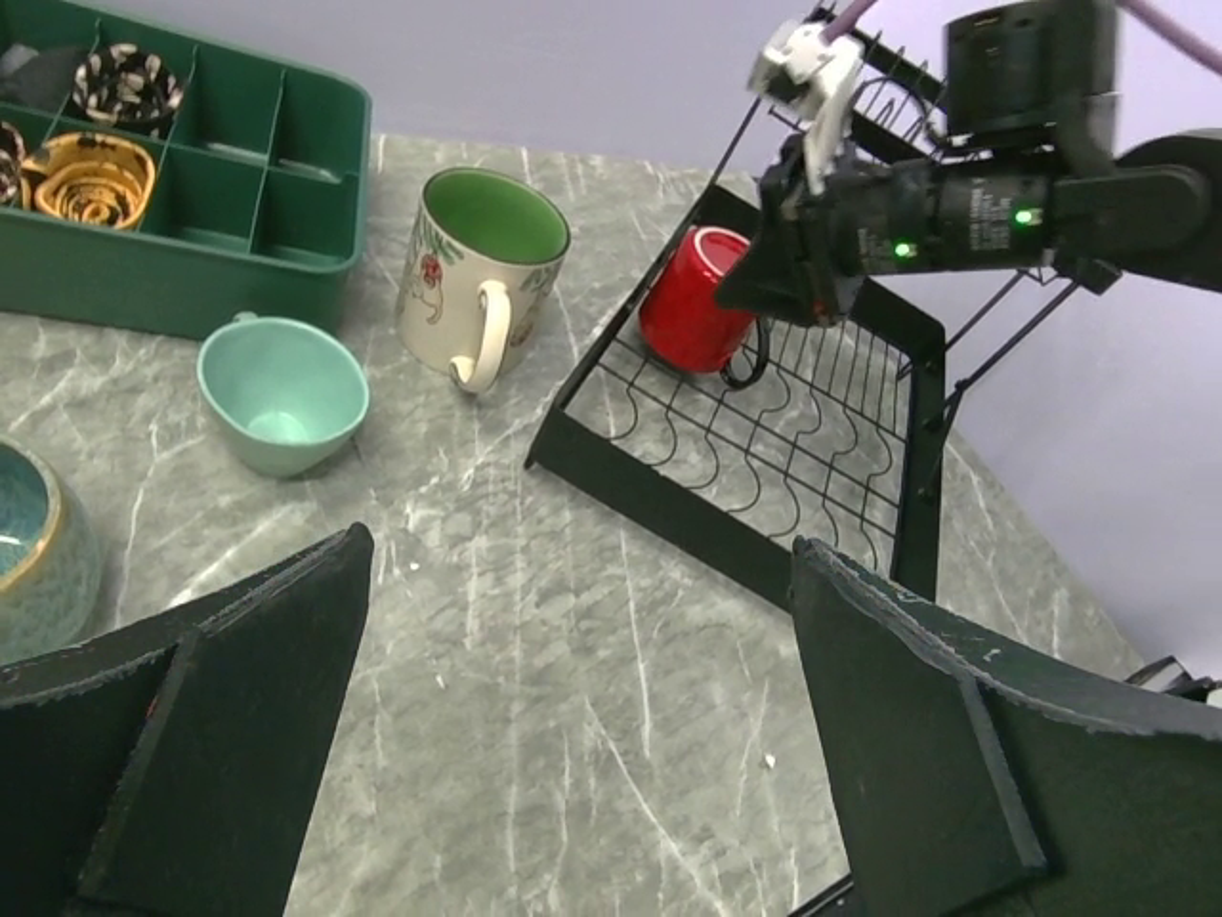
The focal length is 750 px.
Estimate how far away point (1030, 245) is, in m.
0.364
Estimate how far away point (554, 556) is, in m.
0.483
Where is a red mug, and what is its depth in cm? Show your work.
Position in the image: (697, 335)
Edges: (692, 371), (733, 234)
Apparent size = sqrt((733 - 692)**2 + (371 - 234)**2) = 143 px
Real size ~ 10.4 cm
Distance = focal length * real size / apparent size = 750 * 10.4 / 143 = 54.5 cm
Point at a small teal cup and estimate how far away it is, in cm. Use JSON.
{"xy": [287, 390], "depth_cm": 45.8}
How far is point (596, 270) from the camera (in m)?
0.697
